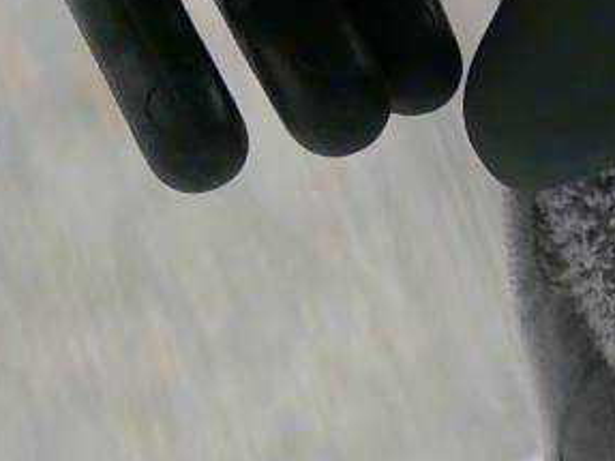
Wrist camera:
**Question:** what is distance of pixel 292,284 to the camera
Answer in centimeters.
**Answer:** About 68 centimeters from the camera.

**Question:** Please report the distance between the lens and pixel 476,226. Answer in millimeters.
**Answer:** It's roughly 684 millimeters from the lens.

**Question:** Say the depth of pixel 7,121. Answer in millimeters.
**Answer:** 661 millimeters from the camera.

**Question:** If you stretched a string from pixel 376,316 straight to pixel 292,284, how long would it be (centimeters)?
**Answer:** Best guess: 7 centimeters.

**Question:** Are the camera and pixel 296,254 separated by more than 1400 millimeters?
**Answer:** no

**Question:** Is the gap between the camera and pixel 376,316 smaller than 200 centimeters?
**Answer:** yes

